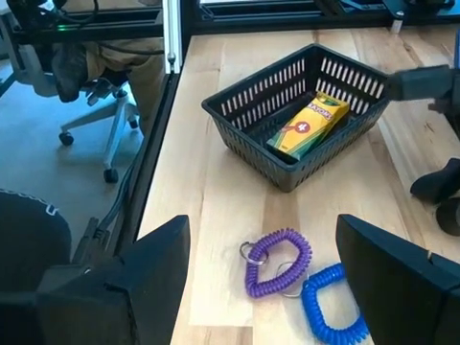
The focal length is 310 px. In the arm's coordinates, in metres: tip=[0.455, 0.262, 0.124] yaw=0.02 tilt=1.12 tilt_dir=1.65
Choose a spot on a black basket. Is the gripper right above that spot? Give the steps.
Black basket: at (254, 106)
Spot straight below the gripper: (281, 334)
Gap right in the picture ≈ -0.009 m
Gap up in the picture ≈ 0.205 m
Picture right, in the arm's axes = (cos(yaw), sin(yaw)) = (cos(0.02), sin(0.02)) = (1.000, 0.020)
Picture up, in the arm's axes = (-sin(yaw), cos(yaw)) = (-0.020, 1.000)
Move = gap right * picture right + gap up * picture up = -0.009 * (1.000, 0.020) + 0.205 * (-0.020, 1.000) = (-0.013, 0.205) m
Goal = tip + move = (0.455, 0.262) + (-0.013, 0.205) = (0.442, 0.467) m
Distance to move = sqrt((-0.013)^2 + 0.205^2) = 0.205 m
Lined up (within 0.02 m)? 0.205 >= 0.02, so no
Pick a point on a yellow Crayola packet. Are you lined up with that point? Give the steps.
Yellow Crayola packet: at (313, 121)
Spot straight below the gripper: (281, 334)
Gap right in the picture ≈ 0.049 m
Gap up in the picture ≈ 0.185 m
Picture right, in the arm's axes = (cos(yaw), sin(yaw)) = (cos(0.02), sin(0.02)) = (1.000, 0.020)
Picture up, in the arm's axes = (-sin(yaw), cos(yaw)) = (-0.020, 1.000)
Move = gap right * picture right + gap up * picture up = 0.049 * (1.000, 0.020) + 0.185 * (-0.020, 1.000) = (0.045, 0.186) m
Goal = tip + move = (0.455, 0.262) + (0.045, 0.186) = (0.500, 0.448) m
Distance to move = sqrt(0.045^2 + 0.186^2) = 0.191 m
Lined up (within 0.02 m)? 0.191 >= 0.02, so no
